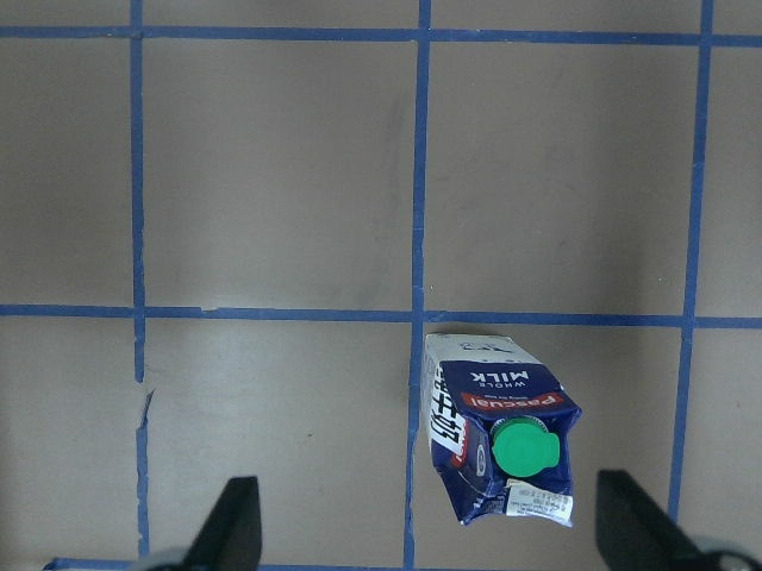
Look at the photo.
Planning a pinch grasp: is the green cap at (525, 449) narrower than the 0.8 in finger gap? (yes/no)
no
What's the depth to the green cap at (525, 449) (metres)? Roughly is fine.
~0.30 m
